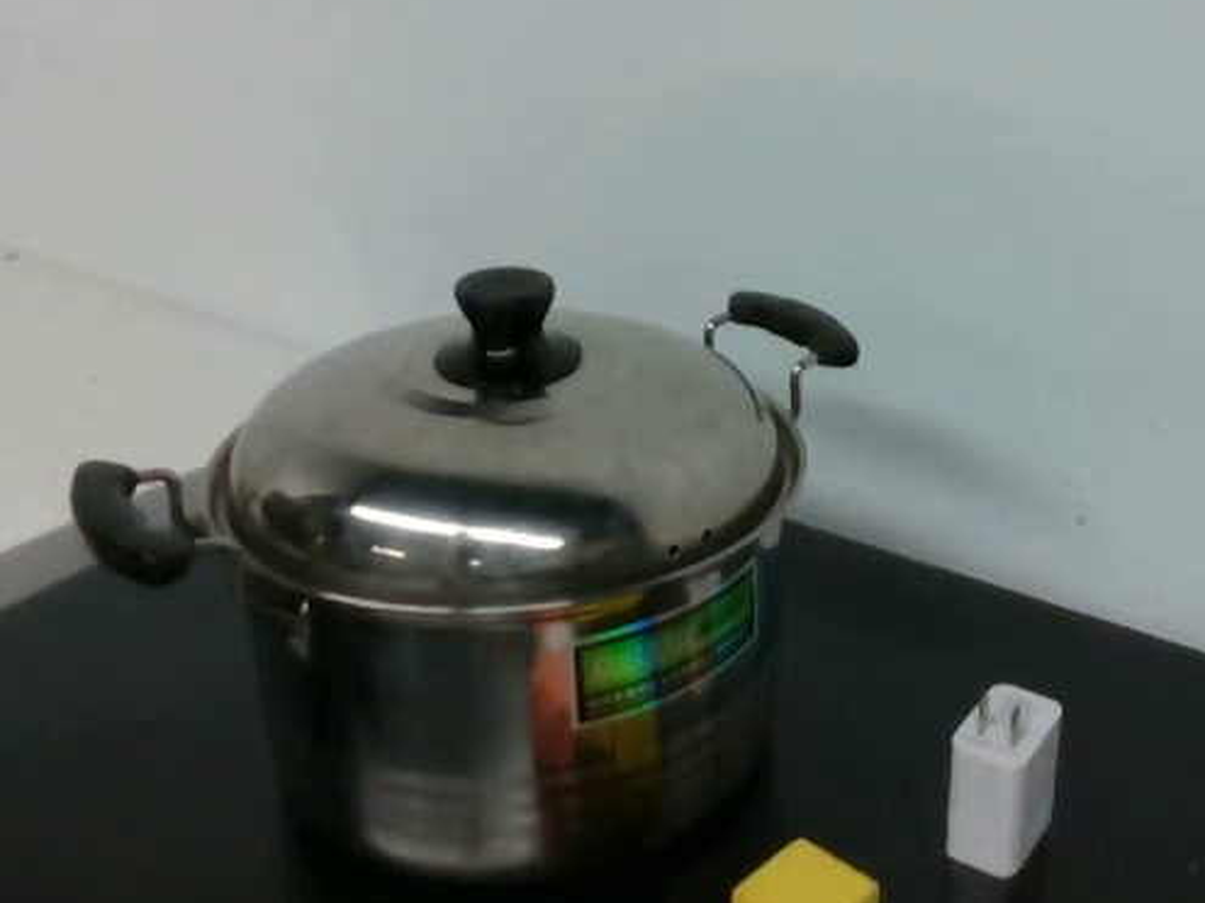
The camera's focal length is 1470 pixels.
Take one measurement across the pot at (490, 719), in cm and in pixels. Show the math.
Real size ~ 22.8 cm
Opposite edges: (413, 323), (666, 839)
Size in pixels = sqrt((666 - 413)**2 + (839 - 323)**2) = 575 px
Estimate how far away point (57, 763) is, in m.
0.600
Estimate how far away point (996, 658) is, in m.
0.698
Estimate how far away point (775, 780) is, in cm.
61.0
